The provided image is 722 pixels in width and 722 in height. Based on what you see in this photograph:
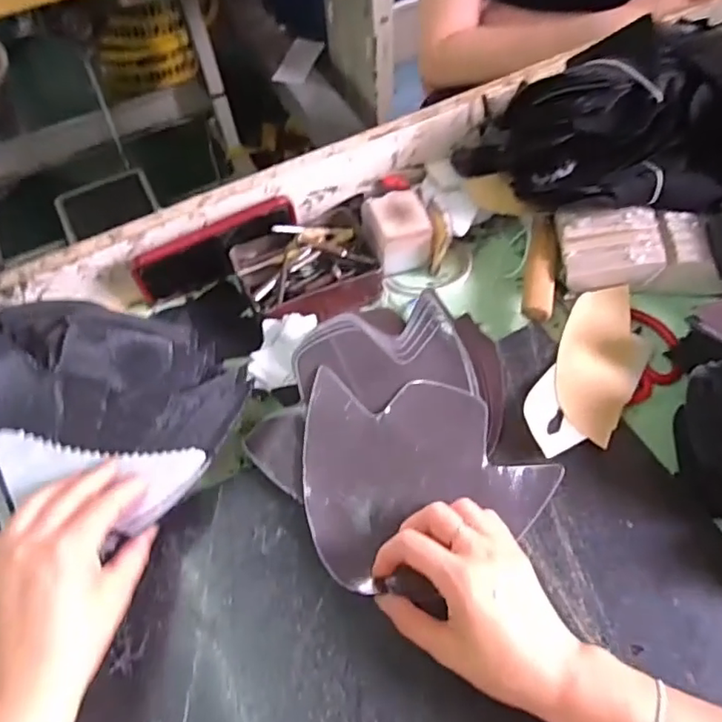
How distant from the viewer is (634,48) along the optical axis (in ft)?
1.75

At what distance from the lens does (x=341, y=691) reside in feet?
1.23

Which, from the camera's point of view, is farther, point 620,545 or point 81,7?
point 81,7

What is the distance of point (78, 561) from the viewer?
339 millimetres

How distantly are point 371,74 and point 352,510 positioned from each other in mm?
1444

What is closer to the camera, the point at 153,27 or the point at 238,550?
the point at 238,550

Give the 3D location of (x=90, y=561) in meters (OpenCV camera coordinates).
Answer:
(-0.162, 0.120, 0.345)

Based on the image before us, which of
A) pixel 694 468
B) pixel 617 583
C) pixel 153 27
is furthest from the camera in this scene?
pixel 153 27

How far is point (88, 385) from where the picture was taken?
0.44 m

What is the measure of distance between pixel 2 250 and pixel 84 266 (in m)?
1.59

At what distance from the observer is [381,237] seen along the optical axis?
538 mm

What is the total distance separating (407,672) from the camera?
1.242 feet

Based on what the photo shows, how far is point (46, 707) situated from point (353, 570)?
196 millimetres

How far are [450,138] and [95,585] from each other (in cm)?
52.2

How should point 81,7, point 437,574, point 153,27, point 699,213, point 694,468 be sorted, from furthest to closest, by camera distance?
point 153,27
point 81,7
point 699,213
point 694,468
point 437,574

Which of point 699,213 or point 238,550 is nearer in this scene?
point 238,550

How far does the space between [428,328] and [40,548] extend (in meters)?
0.32

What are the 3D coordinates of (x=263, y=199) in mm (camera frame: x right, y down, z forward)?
(-93, -154, 551)

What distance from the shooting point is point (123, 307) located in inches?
22.55

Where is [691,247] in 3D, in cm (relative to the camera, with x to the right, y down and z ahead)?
(29.1, -10.0, 50.7)

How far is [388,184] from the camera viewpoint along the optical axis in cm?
59.8

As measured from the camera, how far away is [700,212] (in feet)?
1.75

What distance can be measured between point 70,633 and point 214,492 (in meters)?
0.14
